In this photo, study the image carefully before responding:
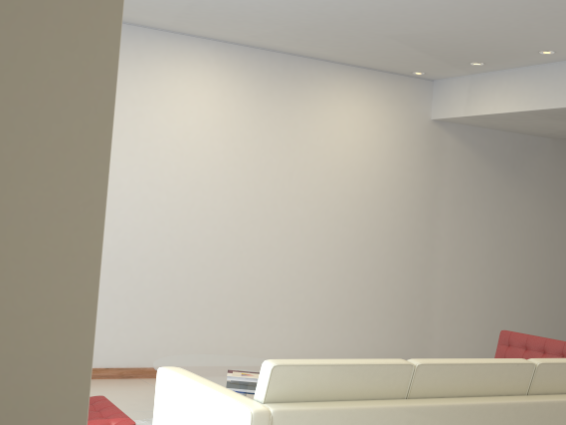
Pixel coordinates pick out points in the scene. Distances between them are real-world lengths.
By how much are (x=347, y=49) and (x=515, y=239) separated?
3.47 metres

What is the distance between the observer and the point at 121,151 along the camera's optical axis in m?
7.83

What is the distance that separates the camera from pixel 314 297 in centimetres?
897

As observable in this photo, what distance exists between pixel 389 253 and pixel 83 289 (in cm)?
793

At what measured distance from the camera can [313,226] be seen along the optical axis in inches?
352

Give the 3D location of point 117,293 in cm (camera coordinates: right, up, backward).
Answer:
(-148, -72, -785)

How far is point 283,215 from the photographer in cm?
874

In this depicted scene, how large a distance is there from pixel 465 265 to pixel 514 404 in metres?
5.67

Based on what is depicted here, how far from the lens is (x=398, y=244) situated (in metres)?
9.50

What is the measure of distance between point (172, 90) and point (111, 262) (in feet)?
5.50

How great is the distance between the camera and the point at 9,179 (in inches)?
62.5

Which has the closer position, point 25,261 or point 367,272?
point 25,261

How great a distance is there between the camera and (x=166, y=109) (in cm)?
805

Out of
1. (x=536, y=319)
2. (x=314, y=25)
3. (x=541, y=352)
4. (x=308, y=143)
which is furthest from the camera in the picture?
(x=536, y=319)

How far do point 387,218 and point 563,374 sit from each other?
15.8 ft

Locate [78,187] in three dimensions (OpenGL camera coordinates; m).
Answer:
(-0.39, 0.05, -1.66)

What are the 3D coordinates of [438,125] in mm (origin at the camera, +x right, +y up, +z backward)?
(1694, 951, -9746)

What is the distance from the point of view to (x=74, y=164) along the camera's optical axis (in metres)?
1.65

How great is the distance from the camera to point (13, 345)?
1.60 meters

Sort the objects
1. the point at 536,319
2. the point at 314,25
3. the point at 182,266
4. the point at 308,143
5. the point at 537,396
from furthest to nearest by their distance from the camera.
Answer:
the point at 536,319, the point at 308,143, the point at 182,266, the point at 314,25, the point at 537,396

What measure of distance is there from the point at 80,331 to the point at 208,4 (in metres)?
5.59

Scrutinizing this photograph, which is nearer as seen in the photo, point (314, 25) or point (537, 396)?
point (537, 396)

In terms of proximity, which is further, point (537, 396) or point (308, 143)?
point (308, 143)
